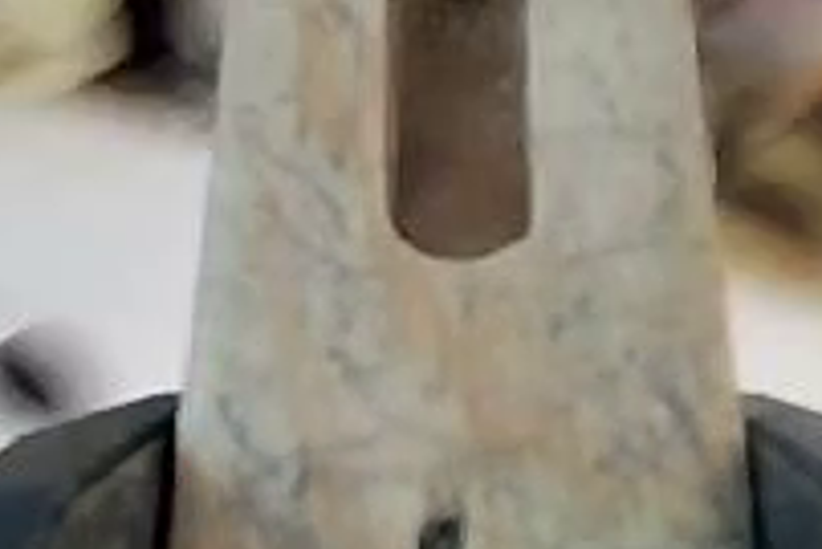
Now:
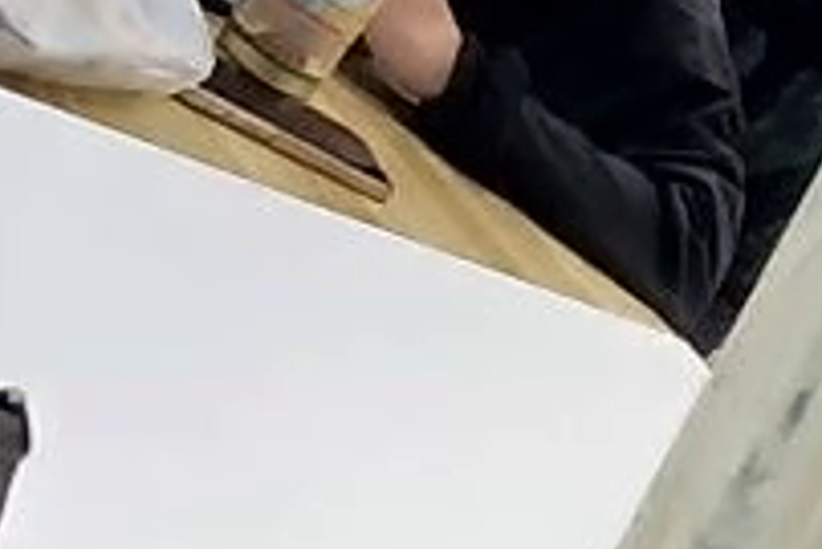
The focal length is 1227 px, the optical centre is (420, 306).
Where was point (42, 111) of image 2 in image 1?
hidden
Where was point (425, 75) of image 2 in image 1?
out of view
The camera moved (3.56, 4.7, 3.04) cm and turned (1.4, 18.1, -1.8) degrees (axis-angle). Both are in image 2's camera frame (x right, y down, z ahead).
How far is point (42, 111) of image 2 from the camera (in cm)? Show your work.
In image 1: hidden, so can't triangulate
Estimated depth ≈ 44.6 cm
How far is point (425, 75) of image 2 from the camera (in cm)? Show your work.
In image 1: out of view, so can't triangulate
Estimated depth ≈ 82.5 cm
